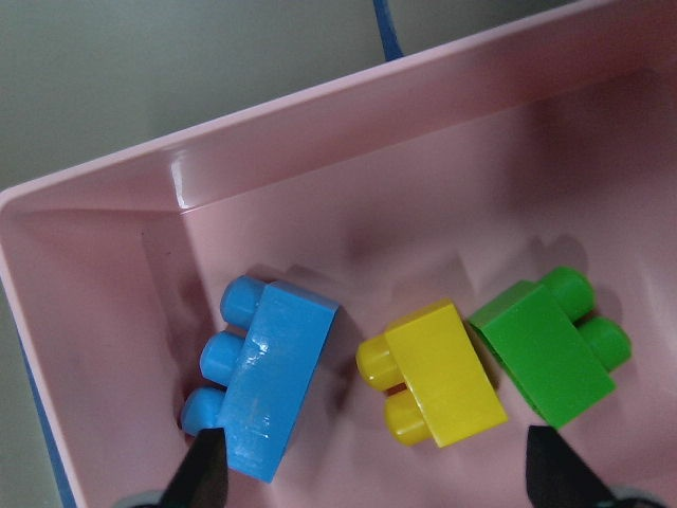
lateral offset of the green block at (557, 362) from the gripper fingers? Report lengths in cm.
Relative to the jaws, the side-to-side position of the green block at (557, 362) is 9.2 centimeters right.

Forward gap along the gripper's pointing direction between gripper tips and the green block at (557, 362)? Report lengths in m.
To be level with the green block at (557, 362), the gripper must still advance 0.079 meters.

